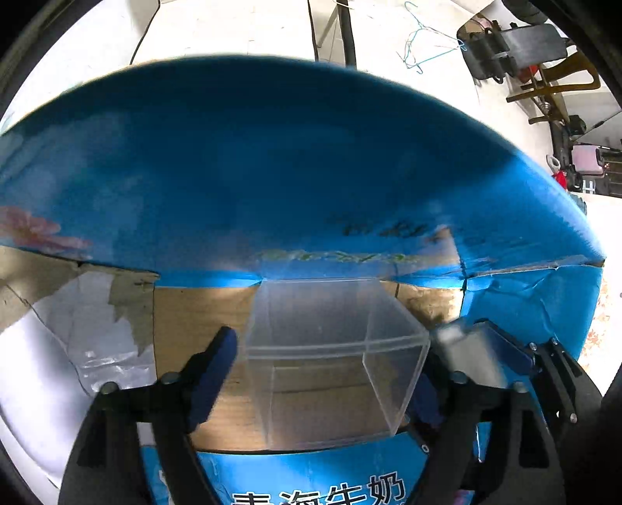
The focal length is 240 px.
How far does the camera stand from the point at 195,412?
0.203 ft

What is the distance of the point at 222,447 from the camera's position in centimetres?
14.4

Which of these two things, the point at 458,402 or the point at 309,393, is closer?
the point at 458,402

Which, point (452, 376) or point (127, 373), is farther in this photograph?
point (127, 373)

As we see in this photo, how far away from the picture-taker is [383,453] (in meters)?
0.16

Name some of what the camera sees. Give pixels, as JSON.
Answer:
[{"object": "blue carton", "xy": [271, 163]}, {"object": "clear plastic cube box", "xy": [331, 357]}]

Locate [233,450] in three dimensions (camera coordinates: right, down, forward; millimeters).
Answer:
(-66, 155, 145)

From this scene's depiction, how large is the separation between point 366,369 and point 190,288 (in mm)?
126

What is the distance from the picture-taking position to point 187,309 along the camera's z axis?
0.399 feet

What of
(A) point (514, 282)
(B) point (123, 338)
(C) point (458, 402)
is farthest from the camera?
(A) point (514, 282)

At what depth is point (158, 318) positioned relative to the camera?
0.12 metres

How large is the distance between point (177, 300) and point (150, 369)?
5.8cm

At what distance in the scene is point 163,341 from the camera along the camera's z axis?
12.1 centimetres

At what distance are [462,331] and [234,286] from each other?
0.12 meters

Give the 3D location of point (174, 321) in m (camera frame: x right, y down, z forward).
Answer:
(-0.081, 0.034, 0.121)

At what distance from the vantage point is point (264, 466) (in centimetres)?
14.0

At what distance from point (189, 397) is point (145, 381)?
0.321 ft

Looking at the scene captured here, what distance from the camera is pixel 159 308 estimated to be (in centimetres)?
11.6
